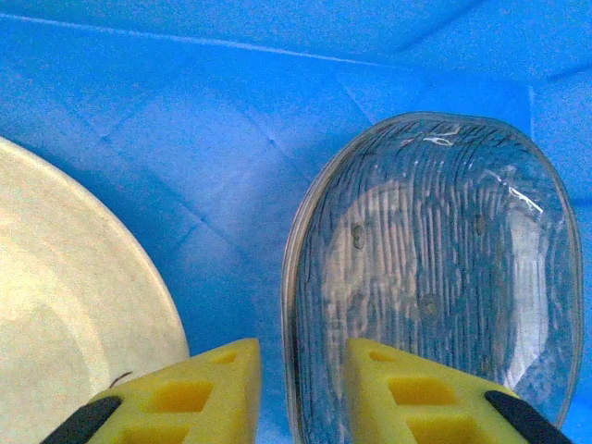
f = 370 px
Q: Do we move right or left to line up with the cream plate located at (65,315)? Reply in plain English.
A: My answer: left.
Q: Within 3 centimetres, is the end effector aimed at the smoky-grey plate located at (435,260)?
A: Nope
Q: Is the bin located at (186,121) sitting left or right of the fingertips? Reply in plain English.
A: Left, no doubt.
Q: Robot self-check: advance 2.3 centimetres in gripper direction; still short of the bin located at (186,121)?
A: Yep
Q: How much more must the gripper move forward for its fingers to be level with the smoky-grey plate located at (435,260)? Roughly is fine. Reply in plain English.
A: Around 5 centimetres forward.
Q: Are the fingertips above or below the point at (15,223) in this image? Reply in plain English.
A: In the image, the fingertips are below the point at (15,223).
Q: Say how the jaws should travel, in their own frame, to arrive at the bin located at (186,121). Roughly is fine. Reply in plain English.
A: It's 4 centimetres left, 5 centimetres up and 4 centimetres forward in the gripper's frame.
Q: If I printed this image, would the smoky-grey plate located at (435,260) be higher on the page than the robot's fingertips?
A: Yep.
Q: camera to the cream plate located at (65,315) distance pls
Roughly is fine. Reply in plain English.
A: Somewhere near 9 centimetres.
